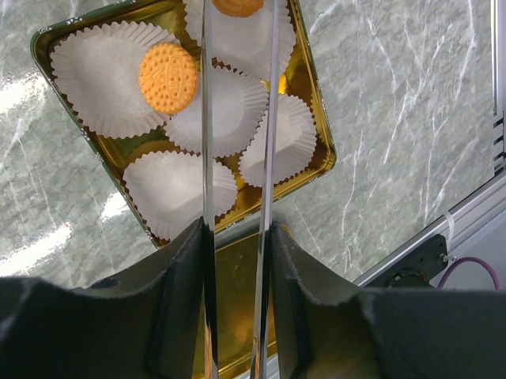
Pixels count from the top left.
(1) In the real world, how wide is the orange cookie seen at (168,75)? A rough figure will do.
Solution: 44 millimetres
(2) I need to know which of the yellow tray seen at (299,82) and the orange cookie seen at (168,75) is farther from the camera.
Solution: The yellow tray
